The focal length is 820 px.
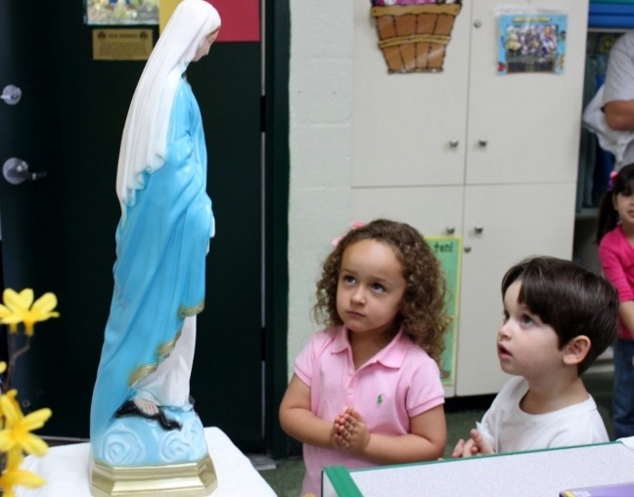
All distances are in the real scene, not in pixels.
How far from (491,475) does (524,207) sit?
2.15 m

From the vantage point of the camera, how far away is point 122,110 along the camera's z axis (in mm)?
2572

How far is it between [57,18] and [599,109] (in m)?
1.90

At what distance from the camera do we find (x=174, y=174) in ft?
4.06

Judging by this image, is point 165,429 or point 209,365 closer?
point 165,429

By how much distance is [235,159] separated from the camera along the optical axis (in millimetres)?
2602

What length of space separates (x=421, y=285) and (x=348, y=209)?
113 centimetres

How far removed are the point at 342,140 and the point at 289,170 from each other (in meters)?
0.20

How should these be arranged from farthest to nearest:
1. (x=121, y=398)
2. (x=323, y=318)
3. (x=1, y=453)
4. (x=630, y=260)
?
(x=630, y=260) → (x=323, y=318) → (x=121, y=398) → (x=1, y=453)

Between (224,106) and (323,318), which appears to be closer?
(323,318)

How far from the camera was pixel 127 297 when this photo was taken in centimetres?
128

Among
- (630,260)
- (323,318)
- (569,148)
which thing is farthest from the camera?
(569,148)

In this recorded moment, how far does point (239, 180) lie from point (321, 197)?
269 millimetres

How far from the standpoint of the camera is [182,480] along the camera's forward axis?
1315 millimetres

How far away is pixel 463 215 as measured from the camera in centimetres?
298

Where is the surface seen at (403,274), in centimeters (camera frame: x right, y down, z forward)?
(16, 5, 156)

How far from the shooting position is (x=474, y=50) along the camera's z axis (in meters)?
2.86

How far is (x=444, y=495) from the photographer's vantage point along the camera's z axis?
0.95 metres

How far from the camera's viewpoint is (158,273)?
1.26 m

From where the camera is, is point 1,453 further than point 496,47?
No

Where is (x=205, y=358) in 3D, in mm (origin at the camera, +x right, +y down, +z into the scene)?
(-369, 365, 2715)

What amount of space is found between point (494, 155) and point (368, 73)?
22.2 inches

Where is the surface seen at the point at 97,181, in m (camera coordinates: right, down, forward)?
(-0.70, -0.21, 2.60)
